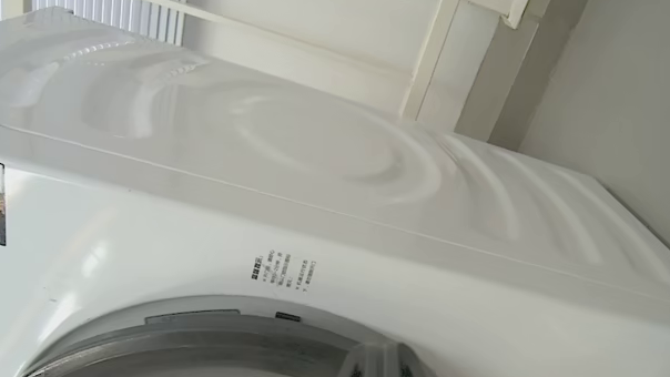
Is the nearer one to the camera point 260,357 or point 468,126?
point 260,357

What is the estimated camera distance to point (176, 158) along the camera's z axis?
48.2cm

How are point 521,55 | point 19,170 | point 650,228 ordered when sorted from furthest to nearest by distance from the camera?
point 521,55
point 650,228
point 19,170

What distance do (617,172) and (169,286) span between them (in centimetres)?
72.8

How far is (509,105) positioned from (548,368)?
84.7 cm

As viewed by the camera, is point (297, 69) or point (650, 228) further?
point (297, 69)

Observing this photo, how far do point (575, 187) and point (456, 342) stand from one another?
472mm

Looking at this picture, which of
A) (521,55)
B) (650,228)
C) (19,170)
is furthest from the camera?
(521,55)

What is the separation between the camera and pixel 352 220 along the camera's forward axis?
1.553 feet

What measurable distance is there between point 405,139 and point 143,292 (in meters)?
0.445

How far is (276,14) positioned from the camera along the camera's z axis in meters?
1.377

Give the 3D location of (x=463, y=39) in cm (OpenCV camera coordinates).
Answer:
(30.4, -34.7, 139.5)

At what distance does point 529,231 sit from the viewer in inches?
22.70

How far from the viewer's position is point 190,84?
686 millimetres

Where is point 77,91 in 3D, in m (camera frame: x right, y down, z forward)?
(-0.240, -0.086, 0.548)

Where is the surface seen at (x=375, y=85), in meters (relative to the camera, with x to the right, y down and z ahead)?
(0.097, -0.244, 1.424)

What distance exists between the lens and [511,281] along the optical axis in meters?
0.450

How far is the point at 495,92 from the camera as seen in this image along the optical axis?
1.284 metres

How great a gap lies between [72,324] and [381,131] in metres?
0.461

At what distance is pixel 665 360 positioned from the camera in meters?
0.475

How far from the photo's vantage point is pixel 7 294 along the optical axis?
1.441 ft

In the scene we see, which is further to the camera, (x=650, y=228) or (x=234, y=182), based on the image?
(x=650, y=228)

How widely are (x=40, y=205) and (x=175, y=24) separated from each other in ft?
3.546
